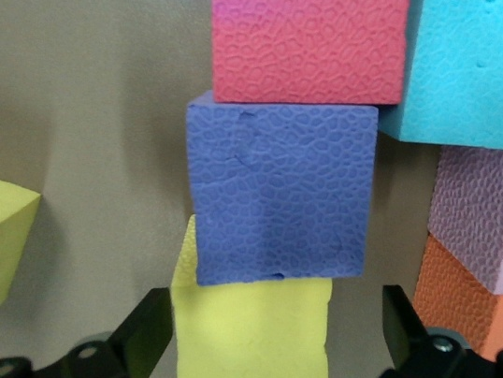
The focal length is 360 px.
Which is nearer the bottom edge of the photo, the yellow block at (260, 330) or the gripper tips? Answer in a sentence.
The yellow block at (260, 330) is closer to the bottom edge than the gripper tips.
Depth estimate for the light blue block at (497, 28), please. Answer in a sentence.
The light blue block at (497, 28) lies at roughly 111 mm from the camera.
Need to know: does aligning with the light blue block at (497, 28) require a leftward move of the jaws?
no
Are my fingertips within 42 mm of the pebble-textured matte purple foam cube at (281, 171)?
no
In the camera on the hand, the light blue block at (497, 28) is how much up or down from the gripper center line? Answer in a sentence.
Aligning the fingers with the light blue block at (497, 28), as seen in the wrist camera, takes a vertical move of 105 mm up.
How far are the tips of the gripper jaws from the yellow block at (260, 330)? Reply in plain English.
Straight-line range from the fingertips to the yellow block at (260, 330): 38 mm.
